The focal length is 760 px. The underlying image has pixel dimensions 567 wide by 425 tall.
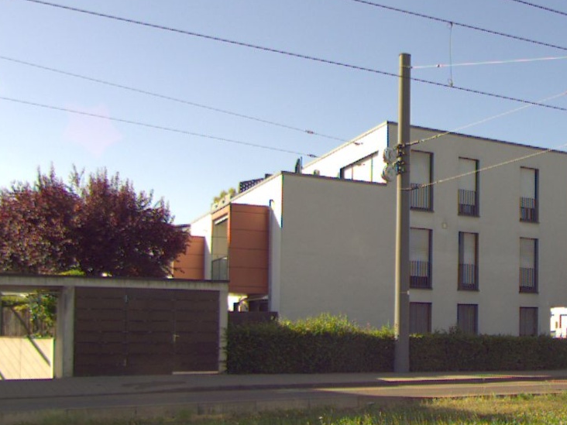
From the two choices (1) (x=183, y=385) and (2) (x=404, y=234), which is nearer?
(1) (x=183, y=385)

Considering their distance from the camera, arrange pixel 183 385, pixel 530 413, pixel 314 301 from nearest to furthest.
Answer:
pixel 530 413, pixel 183 385, pixel 314 301

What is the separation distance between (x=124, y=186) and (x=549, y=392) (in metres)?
20.3

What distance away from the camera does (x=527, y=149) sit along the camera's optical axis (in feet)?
105

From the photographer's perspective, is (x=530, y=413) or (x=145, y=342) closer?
(x=530, y=413)

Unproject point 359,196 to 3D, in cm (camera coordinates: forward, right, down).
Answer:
(2874, 287, -60)

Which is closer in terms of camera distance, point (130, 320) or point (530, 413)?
point (530, 413)

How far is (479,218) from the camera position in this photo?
101ft

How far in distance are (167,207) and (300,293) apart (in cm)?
618

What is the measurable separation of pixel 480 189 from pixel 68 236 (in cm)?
1568

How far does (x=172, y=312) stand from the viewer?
870 inches

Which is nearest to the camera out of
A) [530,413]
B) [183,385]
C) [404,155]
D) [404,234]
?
[530,413]

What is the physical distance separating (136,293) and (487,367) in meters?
11.0

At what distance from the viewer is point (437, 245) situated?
29.8 meters

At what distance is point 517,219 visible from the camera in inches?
1239

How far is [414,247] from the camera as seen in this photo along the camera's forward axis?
29629mm

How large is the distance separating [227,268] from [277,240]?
2095 mm

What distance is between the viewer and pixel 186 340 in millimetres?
22119

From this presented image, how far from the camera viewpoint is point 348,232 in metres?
28.4

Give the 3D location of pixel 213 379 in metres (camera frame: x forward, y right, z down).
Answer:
(19.08, -1.71, 3.97)

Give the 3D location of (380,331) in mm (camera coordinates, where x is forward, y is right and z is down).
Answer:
(24210, 3108, 3660)

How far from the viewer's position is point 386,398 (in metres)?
14.1

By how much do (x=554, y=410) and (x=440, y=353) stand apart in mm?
13485
